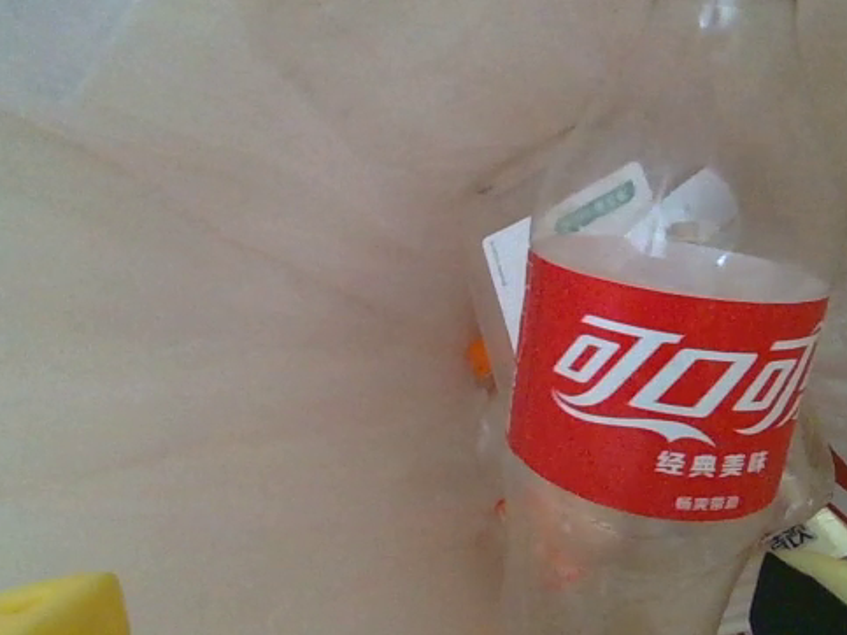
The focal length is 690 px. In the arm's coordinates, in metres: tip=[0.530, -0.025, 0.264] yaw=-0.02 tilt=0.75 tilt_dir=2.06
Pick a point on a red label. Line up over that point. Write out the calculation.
Red label: at (672, 383)
Where the gripper would land: (551, 541)
Offset right in the picture ≈ 0.027 m
Offset up in the picture ≈ 0.031 m
Picture right, in the arm's axes = (cos(yaw), sin(yaw)) = (cos(-0.02), sin(-0.02)) = (1.000, -0.020)
Picture up, in the arm's axes = (-sin(yaw), cos(yaw)) = (0.020, 1.000)
Move = offset right × picture right + offset up × picture up = 0.027 × (1.000, -0.020) + 0.031 × (0.020, 1.000) = (0.028, 0.030) m
Target = tip + move = (0.530, -0.025) + (0.028, 0.030) = (0.558, 0.005) m
Length of the move = √(0.028² + 0.030²) = 0.041 m
Lined up before moving (within 0.02 m)? 0.041 ≥ 0.02, so no
